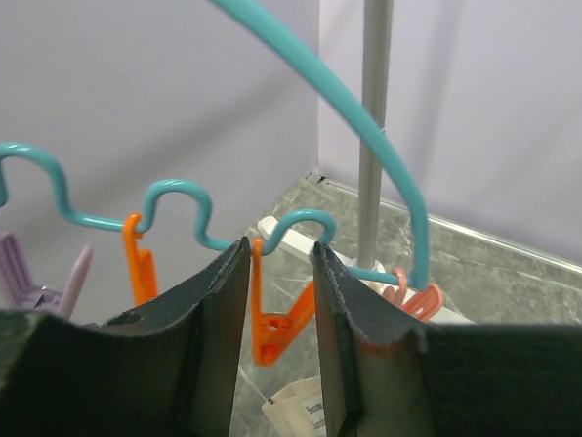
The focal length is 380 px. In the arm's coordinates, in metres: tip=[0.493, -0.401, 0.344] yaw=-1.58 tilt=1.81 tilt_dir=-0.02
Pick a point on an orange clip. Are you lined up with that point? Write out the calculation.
Orange clip: at (274, 329)
Spot straight below the gripper: (287, 324)
Error right in the picture ~ -0.006 m
Error up in the picture ~ 0.000 m
Picture right, in the arm's axes = (cos(yaw), sin(yaw)) = (cos(-1.58), sin(-1.58)) = (-0.009, -1.000)
Picture up, in the arm's axes = (-sin(yaw), cos(yaw)) = (1.000, -0.009)
Move = error right * picture right + error up * picture up = -0.006 * (-0.009, -1.000) + 0.000 * (1.000, -0.009) = (0.000, 0.006) m
New position = tip + move = (0.493, -0.401) + (0.000, 0.006) = (0.493, -0.395) m
Length of the move = sqrt(0.000**2 + 0.006**2) = 0.006 m
Lined up (within 0.02 m)? 0.006 < 0.02, so yes
